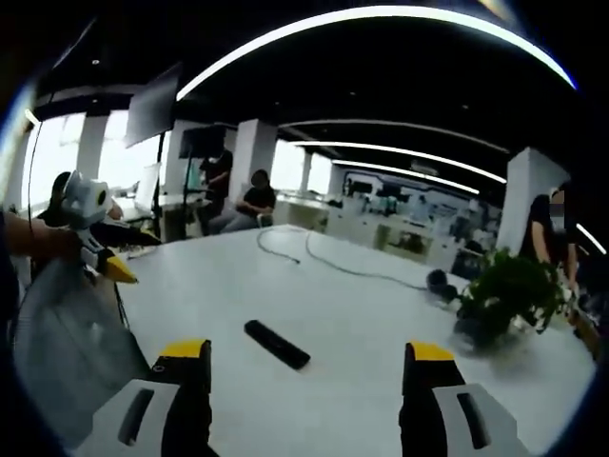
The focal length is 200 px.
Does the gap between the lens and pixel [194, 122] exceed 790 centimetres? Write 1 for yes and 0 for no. 0
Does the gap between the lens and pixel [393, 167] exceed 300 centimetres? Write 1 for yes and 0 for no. 1
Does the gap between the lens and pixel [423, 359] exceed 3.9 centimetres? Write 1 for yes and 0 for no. 1
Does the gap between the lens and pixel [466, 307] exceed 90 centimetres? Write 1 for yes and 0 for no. 0
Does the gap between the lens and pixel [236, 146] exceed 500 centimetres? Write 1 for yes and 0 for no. 0
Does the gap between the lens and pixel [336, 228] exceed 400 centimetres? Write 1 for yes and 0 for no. 0
